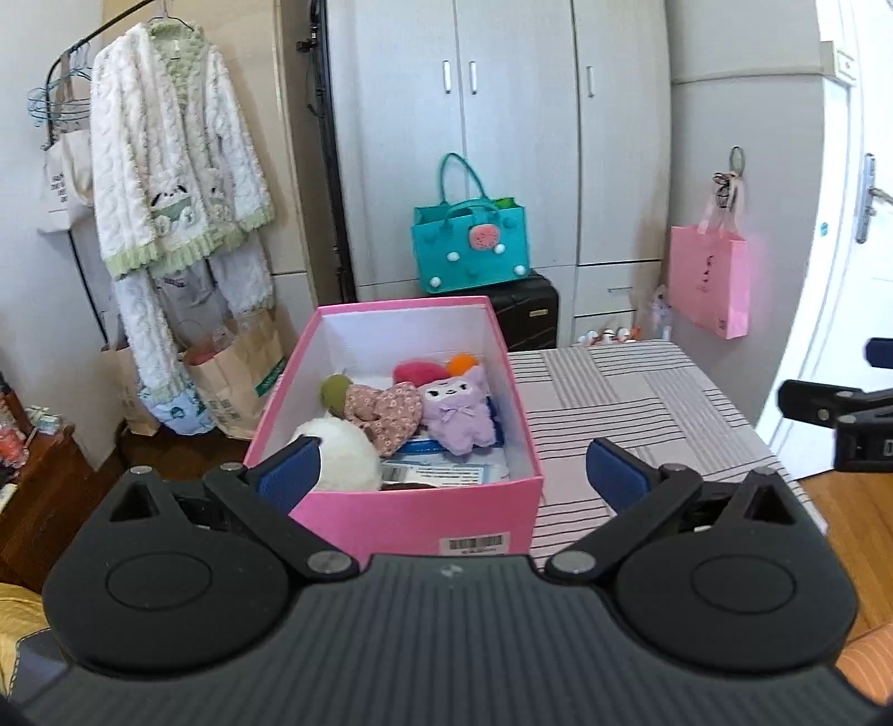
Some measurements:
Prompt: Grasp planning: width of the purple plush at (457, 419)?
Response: 65 mm

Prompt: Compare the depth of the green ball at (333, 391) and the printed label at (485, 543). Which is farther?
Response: the green ball

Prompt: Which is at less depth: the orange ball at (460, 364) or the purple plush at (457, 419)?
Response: the purple plush

